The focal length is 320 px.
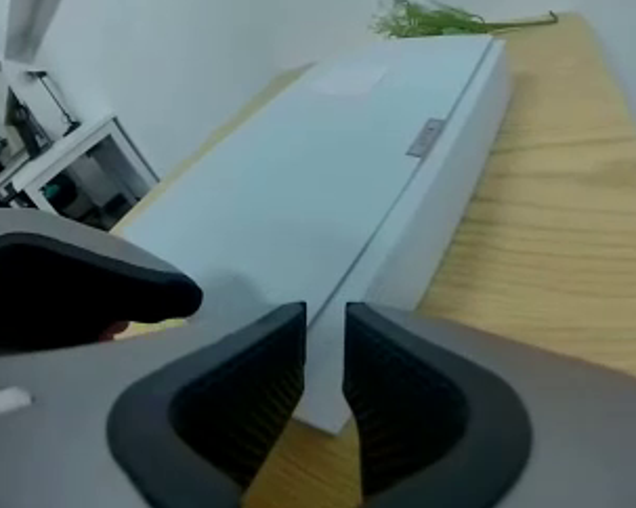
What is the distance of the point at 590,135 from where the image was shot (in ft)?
0.586

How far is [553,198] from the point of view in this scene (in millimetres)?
172

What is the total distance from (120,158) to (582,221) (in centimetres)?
196.4

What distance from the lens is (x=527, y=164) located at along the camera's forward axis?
0.195 metres

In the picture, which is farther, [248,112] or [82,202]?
[82,202]

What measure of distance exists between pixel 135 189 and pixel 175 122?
125.1 cm

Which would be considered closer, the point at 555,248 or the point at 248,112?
the point at 555,248

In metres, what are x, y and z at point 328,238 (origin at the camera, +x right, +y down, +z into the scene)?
(0.005, -0.007, 0.152)

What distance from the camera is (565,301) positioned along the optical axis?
0.141 meters

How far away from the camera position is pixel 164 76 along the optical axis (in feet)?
2.854

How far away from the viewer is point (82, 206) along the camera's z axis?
2344 millimetres

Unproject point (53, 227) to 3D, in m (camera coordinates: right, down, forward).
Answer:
(-0.115, -0.004, 0.119)

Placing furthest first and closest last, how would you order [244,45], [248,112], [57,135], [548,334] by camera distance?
[57,135]
[244,45]
[248,112]
[548,334]

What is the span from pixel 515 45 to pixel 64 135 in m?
2.451

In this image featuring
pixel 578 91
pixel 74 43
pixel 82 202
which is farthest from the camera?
pixel 82 202

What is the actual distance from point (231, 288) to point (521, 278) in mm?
151

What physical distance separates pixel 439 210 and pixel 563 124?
0.147m

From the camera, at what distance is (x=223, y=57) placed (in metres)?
0.682

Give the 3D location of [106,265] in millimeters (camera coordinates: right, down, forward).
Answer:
(-87, 9, 123)

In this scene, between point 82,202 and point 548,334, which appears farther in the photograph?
point 82,202

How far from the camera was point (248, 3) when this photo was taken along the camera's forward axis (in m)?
0.515

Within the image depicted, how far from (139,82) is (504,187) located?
4.140ft

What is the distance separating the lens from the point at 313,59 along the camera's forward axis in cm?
56.6
